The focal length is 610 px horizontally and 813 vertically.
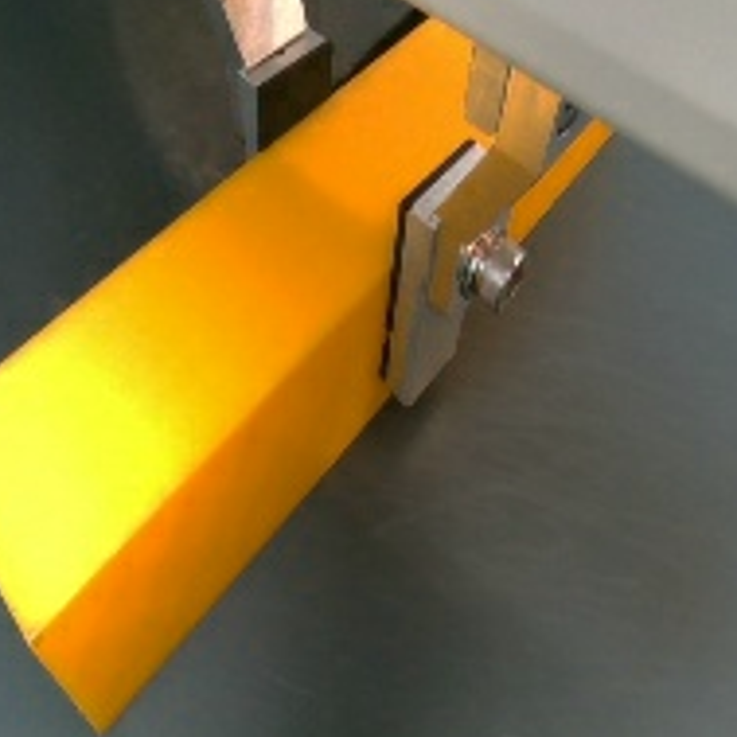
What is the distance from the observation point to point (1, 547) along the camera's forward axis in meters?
0.083

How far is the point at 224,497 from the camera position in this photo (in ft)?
0.341

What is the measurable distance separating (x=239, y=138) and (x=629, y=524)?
0.129 metres

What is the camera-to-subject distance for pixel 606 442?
0.146m

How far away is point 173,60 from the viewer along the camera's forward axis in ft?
0.553

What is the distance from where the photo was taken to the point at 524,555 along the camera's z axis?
130 millimetres

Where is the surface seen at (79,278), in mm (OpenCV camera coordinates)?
(-73, -17, 149)

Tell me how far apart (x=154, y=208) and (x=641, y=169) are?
0.147m

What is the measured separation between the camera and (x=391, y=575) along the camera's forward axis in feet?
0.415

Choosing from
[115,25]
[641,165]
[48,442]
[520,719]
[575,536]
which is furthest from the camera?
[641,165]

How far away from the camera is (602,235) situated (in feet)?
0.600

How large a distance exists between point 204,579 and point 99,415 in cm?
3.2

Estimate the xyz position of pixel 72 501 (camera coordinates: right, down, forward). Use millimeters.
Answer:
(-45, 15, 88)

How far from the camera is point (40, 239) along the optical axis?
14.3 cm

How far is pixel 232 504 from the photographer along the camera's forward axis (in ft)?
0.352

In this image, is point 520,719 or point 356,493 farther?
point 356,493

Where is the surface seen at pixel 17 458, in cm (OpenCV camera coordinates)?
(-5.5, 1.0, 9.0)

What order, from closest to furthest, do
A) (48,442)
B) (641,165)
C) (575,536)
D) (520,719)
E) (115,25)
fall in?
(48,442) → (520,719) → (575,536) → (115,25) → (641,165)

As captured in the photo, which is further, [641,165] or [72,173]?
[641,165]

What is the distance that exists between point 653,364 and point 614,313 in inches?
0.58

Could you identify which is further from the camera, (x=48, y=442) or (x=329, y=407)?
(x=329, y=407)

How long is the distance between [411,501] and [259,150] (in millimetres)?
66

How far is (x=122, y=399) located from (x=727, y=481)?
0.129 meters
